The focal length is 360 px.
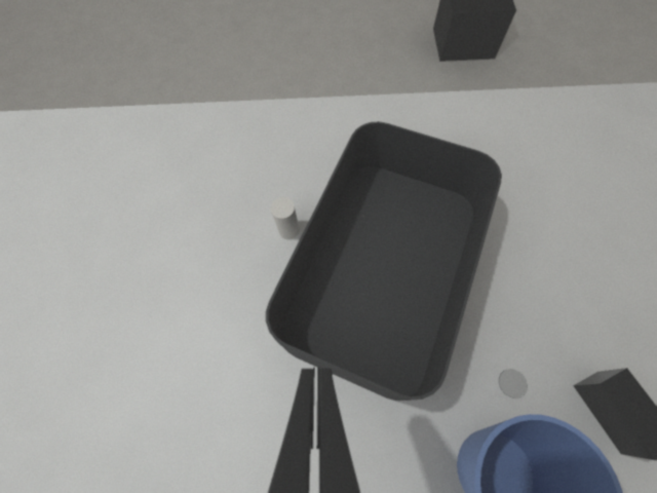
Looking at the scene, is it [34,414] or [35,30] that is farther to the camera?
[35,30]

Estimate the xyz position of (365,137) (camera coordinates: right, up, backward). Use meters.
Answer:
(0.034, 0.099, -0.330)

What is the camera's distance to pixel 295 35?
1.67 m

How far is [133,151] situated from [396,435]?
380 millimetres

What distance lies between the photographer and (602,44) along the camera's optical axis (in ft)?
5.19

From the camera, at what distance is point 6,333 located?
0.32 m

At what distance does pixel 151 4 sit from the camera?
1.79 metres

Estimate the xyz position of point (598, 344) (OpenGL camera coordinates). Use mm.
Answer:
(223, -81, -301)

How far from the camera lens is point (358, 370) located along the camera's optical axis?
29.6cm

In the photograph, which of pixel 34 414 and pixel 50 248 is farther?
pixel 50 248

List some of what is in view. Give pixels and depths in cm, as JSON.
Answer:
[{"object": "bin", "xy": [388, 261], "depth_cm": 33.2}, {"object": "cup", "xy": [534, 459], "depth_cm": 26.0}, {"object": "cylinder", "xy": [285, 218], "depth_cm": 30.8}, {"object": "coin", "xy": [512, 383], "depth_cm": 28.9}, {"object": "block", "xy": [622, 411], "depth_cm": 25.1}]

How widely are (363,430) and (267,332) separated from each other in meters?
0.11

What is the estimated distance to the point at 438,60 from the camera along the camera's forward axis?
1.58m

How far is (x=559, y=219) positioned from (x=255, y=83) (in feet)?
4.86

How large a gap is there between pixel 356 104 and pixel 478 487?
1.196 ft

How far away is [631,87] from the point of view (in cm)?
40.8

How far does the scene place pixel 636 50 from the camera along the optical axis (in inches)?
61.40

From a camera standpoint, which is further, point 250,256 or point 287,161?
point 287,161
